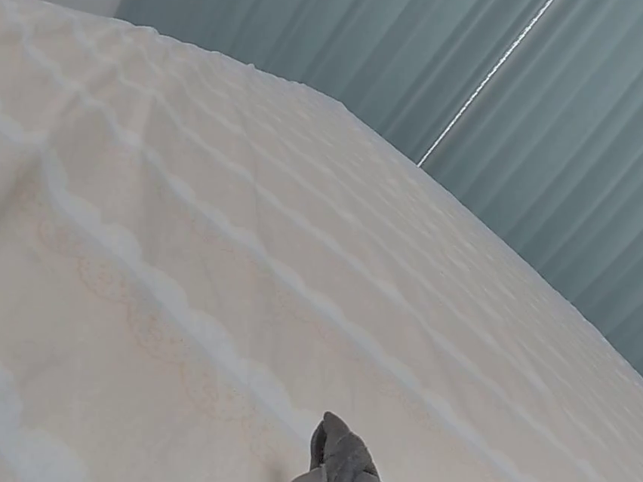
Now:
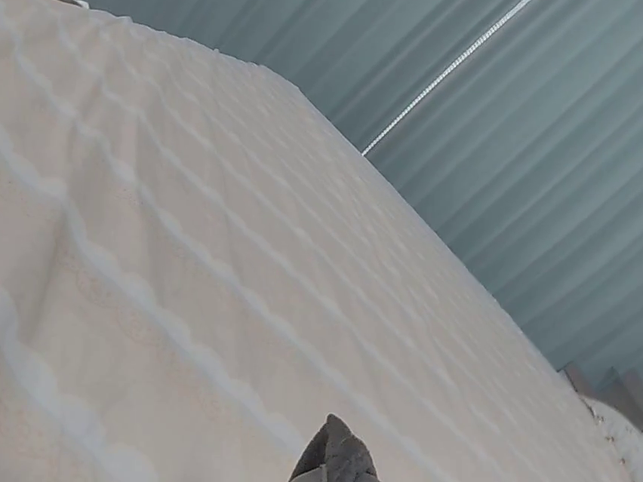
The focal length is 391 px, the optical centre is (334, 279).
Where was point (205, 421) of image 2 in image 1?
[190, 411]
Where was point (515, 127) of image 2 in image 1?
[572, 121]
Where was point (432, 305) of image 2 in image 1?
[510, 303]
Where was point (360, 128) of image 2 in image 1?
[412, 141]
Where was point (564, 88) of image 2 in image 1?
[617, 73]
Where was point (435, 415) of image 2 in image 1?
[530, 423]
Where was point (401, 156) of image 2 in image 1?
[458, 165]
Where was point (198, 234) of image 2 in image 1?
[214, 200]
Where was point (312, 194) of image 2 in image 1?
[361, 184]
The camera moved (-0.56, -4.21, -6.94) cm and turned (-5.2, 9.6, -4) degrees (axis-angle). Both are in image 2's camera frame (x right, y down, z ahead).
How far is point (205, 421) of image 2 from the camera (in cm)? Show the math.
Same point in image 1: (190, 411)
Lens distortion: too large to triangulate
Depth by eye: about 18.4 cm
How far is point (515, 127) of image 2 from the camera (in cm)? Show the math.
Same point in image 1: (572, 121)
Lens distortion: too large to triangulate
Depth by eye: about 130.1 cm
